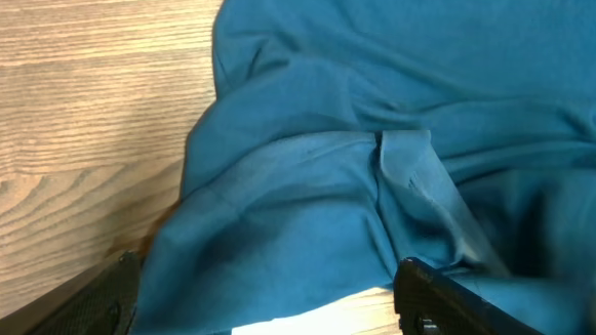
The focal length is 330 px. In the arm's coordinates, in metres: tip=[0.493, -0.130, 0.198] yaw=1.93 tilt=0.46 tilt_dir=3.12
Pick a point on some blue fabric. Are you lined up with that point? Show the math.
Blue fabric: pixel (393, 143)
Where the gripper would land: (229, 187)
Offset right in the picture ~ 0.132 m
Offset up in the picture ~ 0.036 m
Picture right, in the arm's axes = (cos(yaw), sin(yaw)) = (cos(1.93), sin(1.93)) = (-0.352, 0.936)
Picture up, in the arm's axes = (-sin(yaw), cos(yaw)) = (-0.936, -0.352)
Move = offset right * picture right + offset up * picture up = 0.132 * (-0.352, 0.936) + 0.036 * (-0.936, -0.352) = (-0.080, 0.111) m
New position = tip + move = (0.493, -0.130) + (-0.080, 0.111) = (0.413, -0.019) m
Length of the move = sqrt((-0.080)**2 + 0.111**2) = 0.137 m
Lined up (within 0.02 m)? 0.137 >= 0.02, so no
